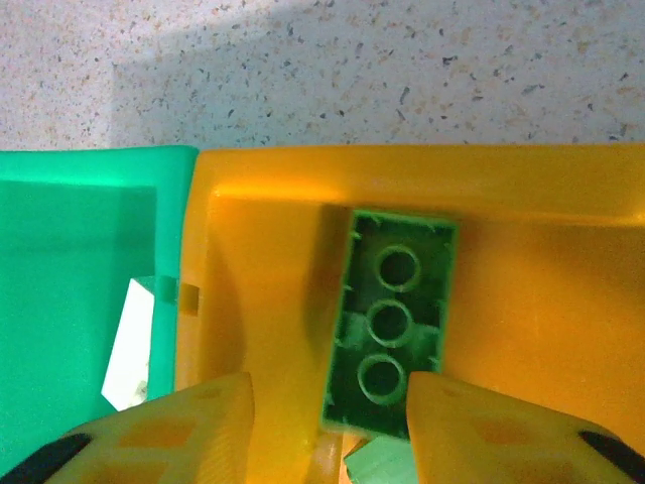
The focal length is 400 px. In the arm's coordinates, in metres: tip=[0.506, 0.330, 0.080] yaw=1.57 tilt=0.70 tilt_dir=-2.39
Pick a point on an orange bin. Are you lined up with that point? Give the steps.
Orange bin: pixel (262, 262)
Going straight down, the gripper lands at: (376, 364)
Gap right in the picture: about -0.018 m
Gap up in the picture: about 0.031 m
Picture right, in the arm's axes = (cos(yaw), sin(yaw)) = (cos(1.57), sin(1.57)) = (0.001, 1.000)
Picture up, in the arm's axes = (-sin(yaw), cos(yaw)) = (-1.000, 0.001)
Move = gap right * picture right + gap up * picture up = -0.018 * (0.001, 1.000) + 0.031 * (-1.000, 0.001) = (-0.031, -0.018) m
Target = tip + move = (0.506, 0.330) + (-0.031, -0.018) = (0.475, 0.312) m
Length of the move = sqrt((-0.031)^2 + (-0.018)^2) = 0.036 m
Lined up (within 0.02 m)? 0.036 >= 0.02, so no
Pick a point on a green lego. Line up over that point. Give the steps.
Green lego: pixel (393, 323)
Going straight down, the gripper lands at: (376, 364)
Gap right in the picture: about 0.005 m
Gap up in the picture: about 0.012 m
Picture right, in the arm's axes = (cos(yaw), sin(yaw)) = (cos(1.57), sin(1.57)) = (0.001, 1.000)
Picture up, in the arm's axes = (-sin(yaw), cos(yaw)) = (-1.000, 0.001)
Move = gap right * picture right + gap up * picture up = 0.005 * (0.001, 1.000) + 0.012 * (-1.000, 0.001) = (-0.012, 0.005) m
Target = tip + move = (0.506, 0.330) + (-0.012, 0.005) = (0.494, 0.335) m
Length of the move = sqrt((-0.012)^2 + 0.005^2) = 0.013 m
Lined up already (within 0.02 m)? 0.013 < 0.02, so yes
